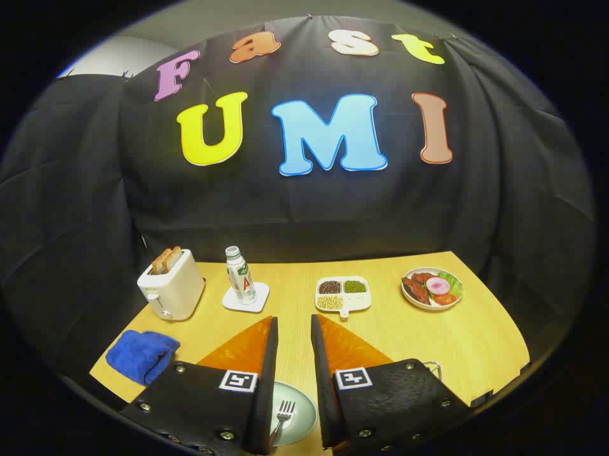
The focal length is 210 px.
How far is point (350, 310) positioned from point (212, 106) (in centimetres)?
79.0

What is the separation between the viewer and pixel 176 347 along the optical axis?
33.3 cm

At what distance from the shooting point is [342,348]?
0.092m

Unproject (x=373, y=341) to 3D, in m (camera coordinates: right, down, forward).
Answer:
(0.153, 0.276, 0.364)

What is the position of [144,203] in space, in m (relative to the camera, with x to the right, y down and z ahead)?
(-0.646, -0.123, 0.656)

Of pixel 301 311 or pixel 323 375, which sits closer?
pixel 323 375

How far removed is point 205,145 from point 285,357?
704 mm

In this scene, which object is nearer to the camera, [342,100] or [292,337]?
[292,337]

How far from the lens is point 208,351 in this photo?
348 millimetres

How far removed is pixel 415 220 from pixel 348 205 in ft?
0.826

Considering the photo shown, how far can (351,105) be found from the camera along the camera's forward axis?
1.653 ft

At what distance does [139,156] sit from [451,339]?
3.872 ft

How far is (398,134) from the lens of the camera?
1.757 ft

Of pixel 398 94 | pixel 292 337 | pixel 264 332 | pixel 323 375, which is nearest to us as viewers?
pixel 323 375

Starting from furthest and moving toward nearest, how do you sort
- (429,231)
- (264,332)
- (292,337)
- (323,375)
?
(429,231) → (292,337) → (264,332) → (323,375)

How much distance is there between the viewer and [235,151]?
1.882 ft

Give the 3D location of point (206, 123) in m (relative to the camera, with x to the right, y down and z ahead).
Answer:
(-0.306, -0.391, 0.532)

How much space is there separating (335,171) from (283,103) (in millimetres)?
288

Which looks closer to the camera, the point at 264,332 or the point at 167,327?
the point at 264,332

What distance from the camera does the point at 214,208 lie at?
25.88 inches

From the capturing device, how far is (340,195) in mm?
625

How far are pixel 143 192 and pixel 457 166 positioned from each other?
3.896ft

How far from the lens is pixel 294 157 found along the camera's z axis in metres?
0.581
